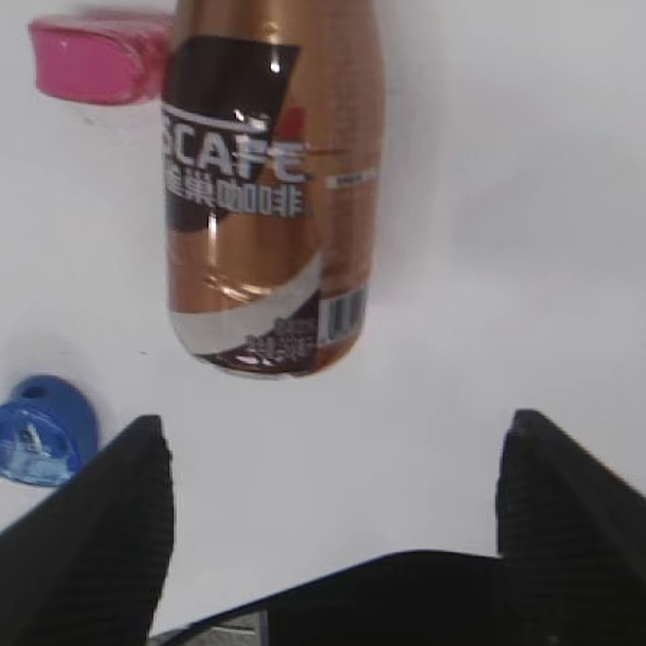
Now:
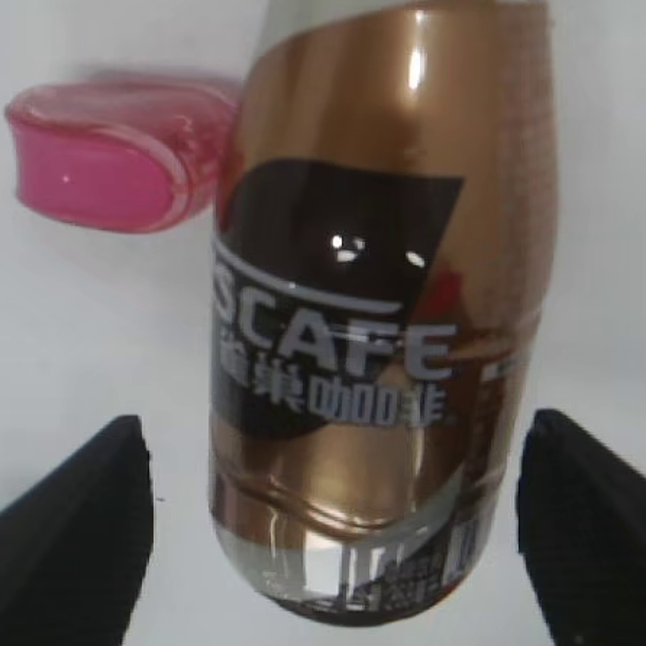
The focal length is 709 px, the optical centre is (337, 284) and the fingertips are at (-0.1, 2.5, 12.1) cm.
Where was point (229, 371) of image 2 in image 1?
[172, 190]
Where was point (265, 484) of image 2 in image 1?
[194, 265]
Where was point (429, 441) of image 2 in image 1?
[295, 228]
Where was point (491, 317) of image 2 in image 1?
[327, 141]
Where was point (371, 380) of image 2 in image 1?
[253, 180]
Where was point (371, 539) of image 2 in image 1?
[262, 300]
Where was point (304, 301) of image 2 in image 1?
[211, 127]
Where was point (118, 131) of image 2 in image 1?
[99, 31]
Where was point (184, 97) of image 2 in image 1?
[144, 23]
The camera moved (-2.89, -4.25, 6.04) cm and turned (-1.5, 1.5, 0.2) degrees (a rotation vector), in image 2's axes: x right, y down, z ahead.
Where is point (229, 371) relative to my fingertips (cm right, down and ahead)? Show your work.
Match in image 1: (172, 190)
Lens distortion: small
With the camera's turn undone = (172, 190) rotated by (1.5, -1.5, -0.2) degrees = (151, 171)
Parallax in y = 171 - 371 = -200 px
Pixels from centre = 171 - 284 = -113 px
Depth = (focal length * move down - pixels from centre * move ahead) / parallax = (709 * (-4.25) - (-113) * 6.04) / (-200) = (-3013.25 - (-682.52)) / (-200) = -2330.73 / (-200) = 11.7 cm
Right of the camera = (x - centre x) * depth / focal length = (229 - 337) * 11.7 / 709 = -1.8 cm
Down from the camera = (y - centre y) * depth / focal length = (371 - 284) * 11.7 / 709 = 1.4 cm
Offset = (right, down, depth) - fingertips = (-1.8, 1.4, 11.7) - (-0.1, 2.5, 12.1) = (-1.7, -1.1, -0.4) cm
Between the fingers? maybe
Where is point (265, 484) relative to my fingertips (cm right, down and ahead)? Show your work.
Match in image 1: (194, 265)
Lens distortion: small
With the camera's turn undone = (194, 265) rotated by (1.5, -1.5, -0.2) degrees = (174, 247)
Parallax in y = 247 - 484 = -237 px
Pixels from centre = 247 - 284 = -37 px
Depth = (focal length * move down - pixels from centre * move ahead) / parallax = (709 * (-4.25) - (-37) * 6.04) / (-237) = (-3013.25 - (-223.48)) / (-237) = -2789.77 / (-237) = 11.8 cm
Right of the camera = (x - centre x) * depth / focal length = (265 - 337) * 11.8 / 709 = -1.2 cm
Down from the camera = (y - centre y) * depth / focal length = (484 - 284) * 11.8 / 709 = 3.3 cm
Offset = (right, down, depth) - fingertips = (-1.2, 3.3, 11.8) - (-0.1, 2.5, 12.1) = (-1.1, 0.8, -0.3) cm
Between the fingers? yes
